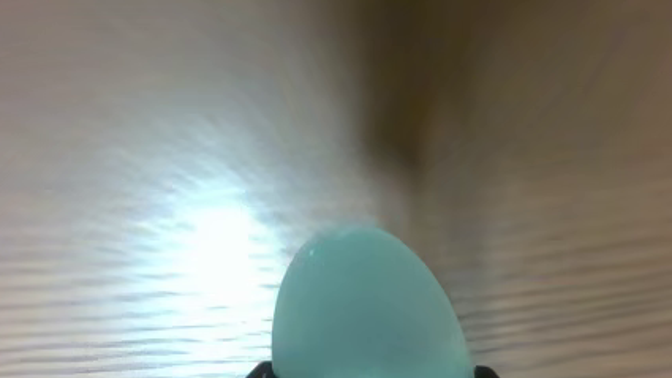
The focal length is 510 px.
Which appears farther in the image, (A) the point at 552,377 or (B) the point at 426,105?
(A) the point at 552,377

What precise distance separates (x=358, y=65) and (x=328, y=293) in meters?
0.074

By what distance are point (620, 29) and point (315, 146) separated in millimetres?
88

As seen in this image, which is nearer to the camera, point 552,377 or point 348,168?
point 348,168

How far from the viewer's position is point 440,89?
0.141 metres

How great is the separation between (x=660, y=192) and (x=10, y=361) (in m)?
0.216

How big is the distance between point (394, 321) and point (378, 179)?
0.071m

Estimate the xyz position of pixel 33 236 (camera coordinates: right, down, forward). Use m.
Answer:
(-0.091, 0.015, 0.160)

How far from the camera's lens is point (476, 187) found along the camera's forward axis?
149 millimetres

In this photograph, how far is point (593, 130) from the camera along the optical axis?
142 mm

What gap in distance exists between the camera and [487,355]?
0.552 ft

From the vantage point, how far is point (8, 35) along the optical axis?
0.141 m

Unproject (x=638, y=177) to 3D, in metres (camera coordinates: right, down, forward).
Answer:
(0.090, -0.003, 0.146)

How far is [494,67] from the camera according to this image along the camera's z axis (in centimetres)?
13.8

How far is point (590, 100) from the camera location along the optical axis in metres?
0.140

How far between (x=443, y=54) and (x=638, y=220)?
0.260ft

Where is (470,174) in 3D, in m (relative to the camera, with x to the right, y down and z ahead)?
(0.039, -0.004, 0.148)

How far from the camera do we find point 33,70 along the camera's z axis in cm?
14.4

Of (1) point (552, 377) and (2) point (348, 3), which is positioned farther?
(1) point (552, 377)

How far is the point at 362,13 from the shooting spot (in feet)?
0.445

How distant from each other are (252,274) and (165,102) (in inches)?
2.24
